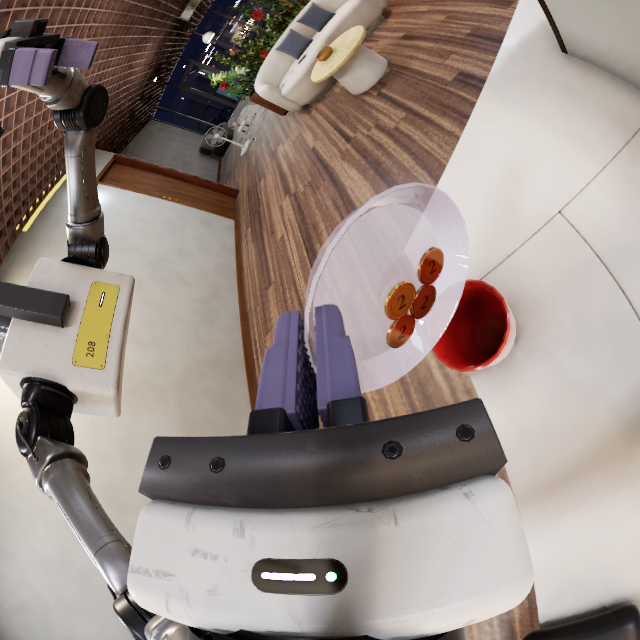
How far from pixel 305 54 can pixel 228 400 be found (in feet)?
12.750

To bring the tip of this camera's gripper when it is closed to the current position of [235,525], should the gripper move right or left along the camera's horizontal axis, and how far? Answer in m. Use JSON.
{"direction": "left", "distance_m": 0.016}

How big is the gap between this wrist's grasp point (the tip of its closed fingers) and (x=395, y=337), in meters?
0.064

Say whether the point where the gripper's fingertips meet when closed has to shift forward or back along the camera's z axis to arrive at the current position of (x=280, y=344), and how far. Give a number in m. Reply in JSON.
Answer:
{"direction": "back", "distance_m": 0.028}

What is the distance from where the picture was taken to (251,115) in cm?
547.5

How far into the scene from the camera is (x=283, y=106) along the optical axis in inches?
106.05

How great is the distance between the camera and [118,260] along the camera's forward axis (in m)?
2.309

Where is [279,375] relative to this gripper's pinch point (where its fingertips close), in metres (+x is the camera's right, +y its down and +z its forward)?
(-0.011, 0.009, -0.041)

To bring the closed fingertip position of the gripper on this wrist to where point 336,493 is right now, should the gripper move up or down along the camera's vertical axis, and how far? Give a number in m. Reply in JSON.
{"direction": "down", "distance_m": 0.028}

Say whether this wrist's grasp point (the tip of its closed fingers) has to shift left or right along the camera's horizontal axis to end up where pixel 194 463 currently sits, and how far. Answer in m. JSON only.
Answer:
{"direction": "left", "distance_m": 0.031}

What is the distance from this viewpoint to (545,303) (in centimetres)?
16.1

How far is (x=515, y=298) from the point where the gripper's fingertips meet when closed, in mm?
166

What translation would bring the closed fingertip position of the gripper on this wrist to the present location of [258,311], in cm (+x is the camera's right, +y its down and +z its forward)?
(-61.3, -9.4, 261.1)

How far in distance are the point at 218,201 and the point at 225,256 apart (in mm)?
1418

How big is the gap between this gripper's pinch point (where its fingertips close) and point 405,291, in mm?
62

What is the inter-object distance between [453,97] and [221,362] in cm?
278.9

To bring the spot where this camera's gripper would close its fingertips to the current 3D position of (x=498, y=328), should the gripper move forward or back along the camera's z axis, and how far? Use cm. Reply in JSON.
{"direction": "forward", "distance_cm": 5.7}

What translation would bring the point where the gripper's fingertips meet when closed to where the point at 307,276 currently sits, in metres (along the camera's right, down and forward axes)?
(-0.094, -0.343, 1.990)

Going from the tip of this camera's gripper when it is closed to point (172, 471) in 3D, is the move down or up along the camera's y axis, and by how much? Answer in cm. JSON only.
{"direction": "down", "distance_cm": 3.2}

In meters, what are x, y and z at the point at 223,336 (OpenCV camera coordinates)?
(-0.957, 0.164, 2.651)
